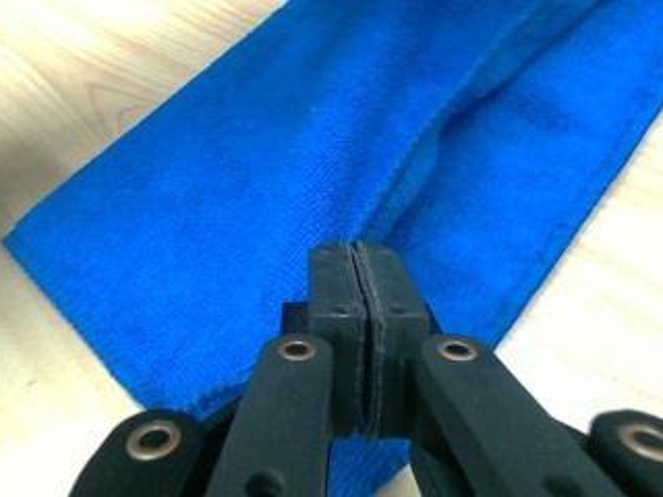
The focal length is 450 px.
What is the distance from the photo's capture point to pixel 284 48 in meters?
0.185

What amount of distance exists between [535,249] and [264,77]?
120 mm

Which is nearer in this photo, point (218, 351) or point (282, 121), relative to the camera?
point (218, 351)

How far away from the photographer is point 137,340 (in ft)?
0.424

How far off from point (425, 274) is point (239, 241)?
0.057 meters

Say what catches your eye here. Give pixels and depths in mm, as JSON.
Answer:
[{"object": "cloth", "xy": [286, 156], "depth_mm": 155}]

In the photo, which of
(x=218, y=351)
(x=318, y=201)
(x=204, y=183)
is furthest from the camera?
(x=204, y=183)

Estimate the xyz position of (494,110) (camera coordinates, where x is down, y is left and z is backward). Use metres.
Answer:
(-0.049, -0.057, -0.161)

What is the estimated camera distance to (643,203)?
0.139 meters

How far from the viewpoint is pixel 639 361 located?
12.0 cm

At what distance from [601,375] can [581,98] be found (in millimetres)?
93

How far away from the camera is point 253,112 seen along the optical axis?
0.561ft

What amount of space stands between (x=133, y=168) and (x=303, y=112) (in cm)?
6.7

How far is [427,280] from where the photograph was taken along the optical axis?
124 millimetres

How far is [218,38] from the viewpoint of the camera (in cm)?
20.8

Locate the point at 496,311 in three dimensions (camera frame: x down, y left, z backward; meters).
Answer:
(0.018, -0.046, -0.129)

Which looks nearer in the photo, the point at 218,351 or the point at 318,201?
the point at 218,351

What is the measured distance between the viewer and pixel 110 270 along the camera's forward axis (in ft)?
0.480
